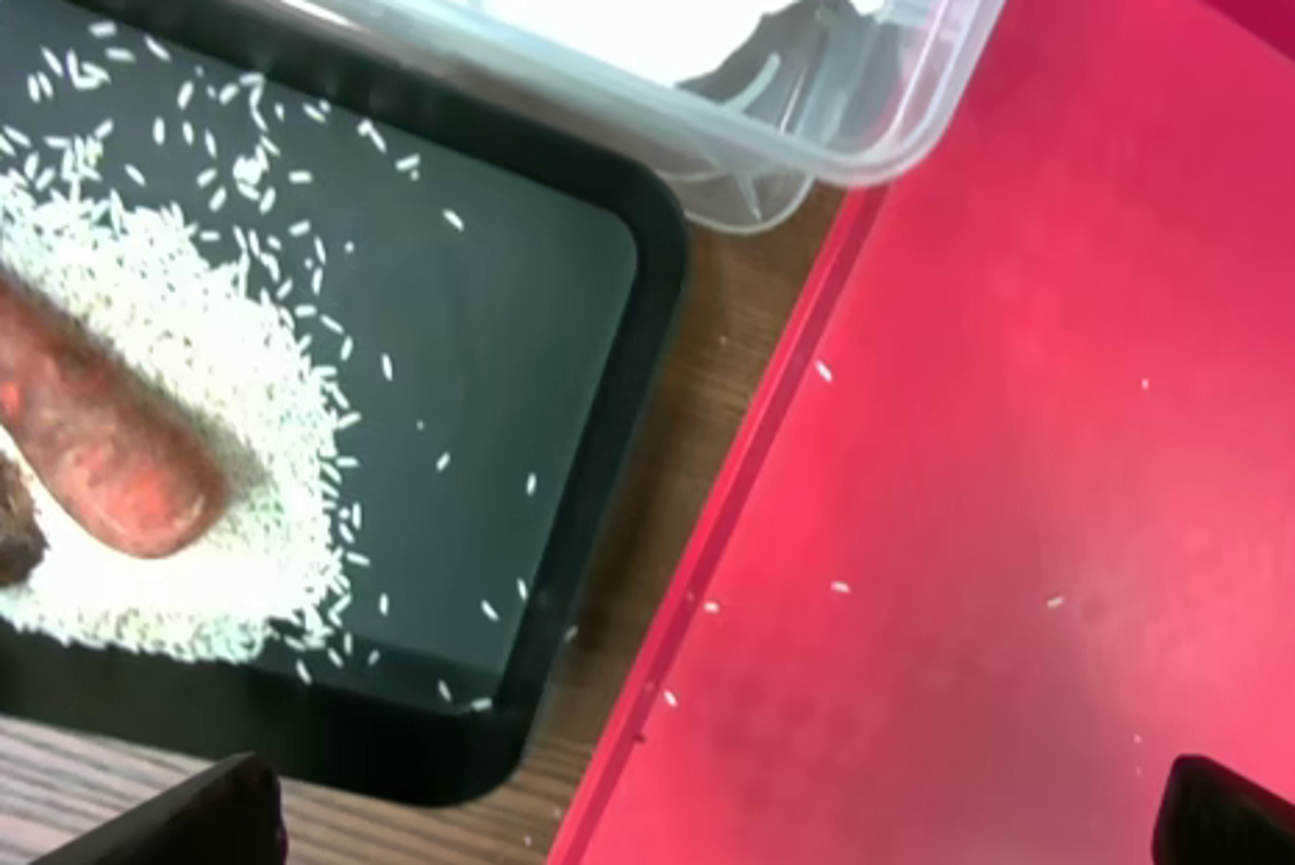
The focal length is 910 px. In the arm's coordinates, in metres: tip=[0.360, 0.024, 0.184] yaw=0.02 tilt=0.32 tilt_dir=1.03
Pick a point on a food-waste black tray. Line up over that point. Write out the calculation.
Food-waste black tray: at (504, 287)
Going straight down, the gripper lands at: (621, 488)
Error right in the image: about -0.033 m
Error up in the image: about 0.057 m
Image right, in the arm's axes = (cos(yaw), sin(yaw)) = (cos(0.02), sin(0.02)) = (1.000, 0.020)
Image up, in the arm's axes = (-sin(yaw), cos(yaw)) = (-0.020, 1.000)
Move = error right * image right + error up * image up = -0.033 * (1.000, 0.020) + 0.057 * (-0.020, 1.000) = (-0.034, 0.056) m
Target = tip + move = (0.360, 0.024) + (-0.034, 0.056) = (0.326, 0.080) m
Length of the move = sqrt((-0.034)^2 + 0.056^2) = 0.066 m
Lined up before moving (within 0.02 m)? 0.066 >= 0.02, so no
